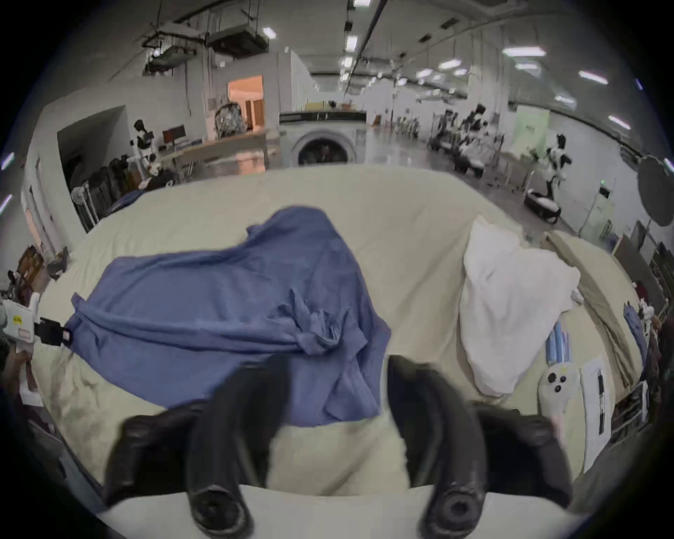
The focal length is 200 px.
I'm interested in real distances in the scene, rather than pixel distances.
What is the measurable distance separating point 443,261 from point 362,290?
17.4 cm

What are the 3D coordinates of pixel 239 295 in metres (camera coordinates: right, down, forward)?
(-0.144, 0.038, 0.272)

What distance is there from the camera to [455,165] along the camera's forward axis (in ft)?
10.126

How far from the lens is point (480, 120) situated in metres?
2.327

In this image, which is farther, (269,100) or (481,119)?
(269,100)

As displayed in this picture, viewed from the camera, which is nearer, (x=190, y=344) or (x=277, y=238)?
(x=190, y=344)

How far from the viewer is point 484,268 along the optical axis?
0.970 ft

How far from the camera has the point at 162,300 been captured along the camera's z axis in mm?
260

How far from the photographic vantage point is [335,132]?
110.1 cm

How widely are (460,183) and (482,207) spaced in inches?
9.84

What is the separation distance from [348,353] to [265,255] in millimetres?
213

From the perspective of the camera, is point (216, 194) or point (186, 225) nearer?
point (186, 225)

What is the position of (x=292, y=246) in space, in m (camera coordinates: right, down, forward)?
(-0.077, -0.040, 0.342)

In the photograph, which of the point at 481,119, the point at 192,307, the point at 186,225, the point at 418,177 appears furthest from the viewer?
the point at 481,119

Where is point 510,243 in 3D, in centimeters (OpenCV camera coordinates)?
(41.7, -6.4, 35.7)

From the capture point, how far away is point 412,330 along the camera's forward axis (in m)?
0.237

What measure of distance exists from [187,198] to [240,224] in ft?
1.408

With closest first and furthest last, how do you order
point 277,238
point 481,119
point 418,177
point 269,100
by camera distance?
point 277,238 → point 418,177 → point 481,119 → point 269,100

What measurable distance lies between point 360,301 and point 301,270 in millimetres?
106

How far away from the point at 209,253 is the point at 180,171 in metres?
1.502

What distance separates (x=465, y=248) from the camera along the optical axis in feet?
1.180

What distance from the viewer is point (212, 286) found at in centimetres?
28.4

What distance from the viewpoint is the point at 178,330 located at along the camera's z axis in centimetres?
22.2
